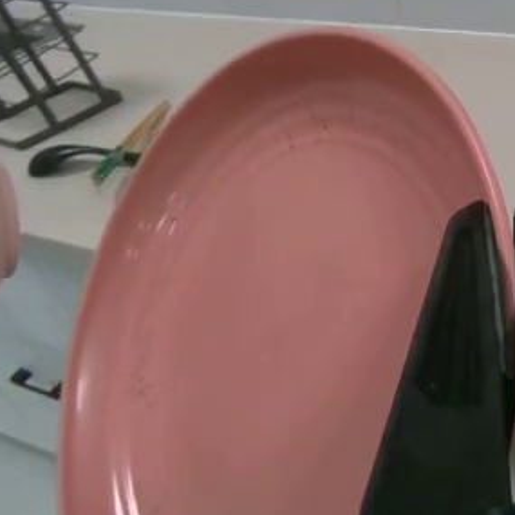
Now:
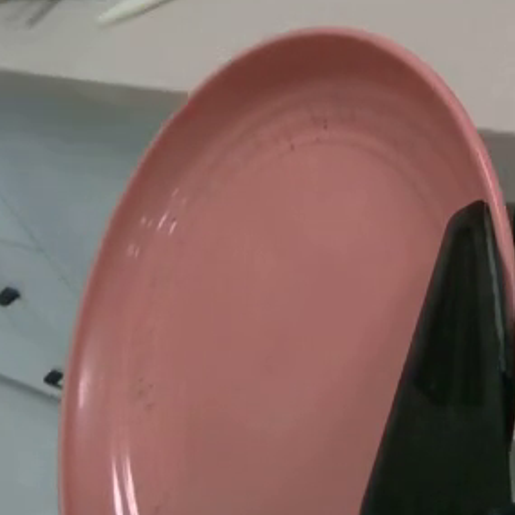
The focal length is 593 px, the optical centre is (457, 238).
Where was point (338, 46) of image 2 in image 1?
on the gripper
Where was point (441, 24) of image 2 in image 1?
hidden
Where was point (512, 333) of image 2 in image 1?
on the gripper
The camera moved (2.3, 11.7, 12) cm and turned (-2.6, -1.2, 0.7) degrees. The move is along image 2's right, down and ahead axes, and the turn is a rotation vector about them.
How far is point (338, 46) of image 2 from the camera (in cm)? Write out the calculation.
Match in image 1: it moves with the camera, so can't triangulate
Estimated depth ~ 15.5 cm
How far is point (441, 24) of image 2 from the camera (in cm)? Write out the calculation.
Match in image 1: hidden, so can't triangulate
Estimated depth ~ 43.7 cm
